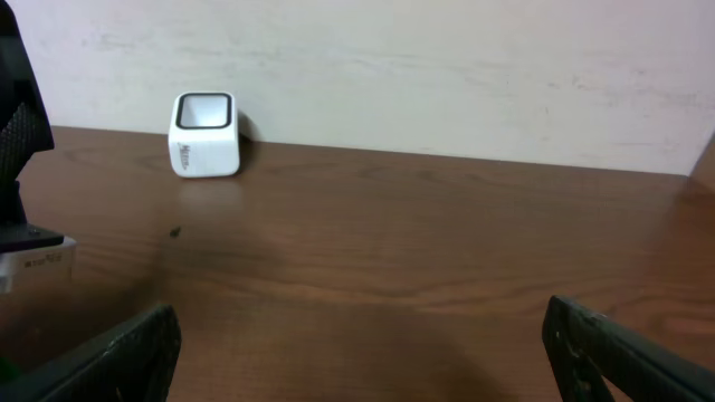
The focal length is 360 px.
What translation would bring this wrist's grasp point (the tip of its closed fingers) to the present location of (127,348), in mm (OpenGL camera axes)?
(-48, 3, 19)

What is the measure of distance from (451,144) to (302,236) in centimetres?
31.9

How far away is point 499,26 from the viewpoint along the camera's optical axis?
0.50 meters

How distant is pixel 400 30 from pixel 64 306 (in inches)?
19.50

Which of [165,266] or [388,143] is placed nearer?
[165,266]

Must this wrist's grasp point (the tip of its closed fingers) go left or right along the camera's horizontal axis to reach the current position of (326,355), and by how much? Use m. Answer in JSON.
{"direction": "left", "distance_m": 0.021}

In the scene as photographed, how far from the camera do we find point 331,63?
0.54 m

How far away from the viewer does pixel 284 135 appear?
1.970ft

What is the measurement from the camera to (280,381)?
0.25 metres

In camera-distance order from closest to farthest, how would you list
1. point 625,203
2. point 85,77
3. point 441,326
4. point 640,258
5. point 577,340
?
point 577,340, point 441,326, point 640,258, point 625,203, point 85,77

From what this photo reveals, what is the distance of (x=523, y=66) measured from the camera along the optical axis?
1.719 feet

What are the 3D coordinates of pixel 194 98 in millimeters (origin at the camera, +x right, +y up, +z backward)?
(-225, 142, -510)

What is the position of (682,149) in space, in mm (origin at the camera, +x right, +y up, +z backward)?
(523, 80, -572)

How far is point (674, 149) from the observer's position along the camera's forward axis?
1.880 ft

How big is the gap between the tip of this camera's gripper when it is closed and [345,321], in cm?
21.9

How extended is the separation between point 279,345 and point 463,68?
451mm

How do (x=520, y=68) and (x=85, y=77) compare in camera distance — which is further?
(x=85, y=77)

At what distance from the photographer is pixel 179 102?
19.69 inches

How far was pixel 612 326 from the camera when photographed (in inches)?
2.88

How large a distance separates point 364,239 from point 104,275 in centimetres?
25.2

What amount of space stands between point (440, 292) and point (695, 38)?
51.8 centimetres

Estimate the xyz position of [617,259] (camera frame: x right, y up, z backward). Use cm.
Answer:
(29.1, -6.7, -39.8)

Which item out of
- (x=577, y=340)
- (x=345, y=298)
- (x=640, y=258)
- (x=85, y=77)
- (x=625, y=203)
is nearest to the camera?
(x=577, y=340)

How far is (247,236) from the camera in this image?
0.39m

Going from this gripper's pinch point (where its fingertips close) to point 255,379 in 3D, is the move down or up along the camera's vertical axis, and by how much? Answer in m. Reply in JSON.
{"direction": "down", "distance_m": 0.092}

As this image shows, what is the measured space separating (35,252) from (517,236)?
43.1cm

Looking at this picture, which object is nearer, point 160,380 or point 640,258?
point 160,380
